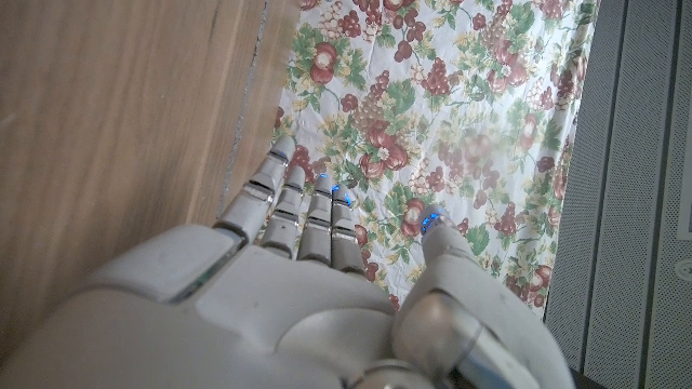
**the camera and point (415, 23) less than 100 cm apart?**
Yes.

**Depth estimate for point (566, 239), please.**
127.4 cm.

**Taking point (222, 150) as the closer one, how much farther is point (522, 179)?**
44.1 cm.

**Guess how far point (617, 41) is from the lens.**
127.8 cm.

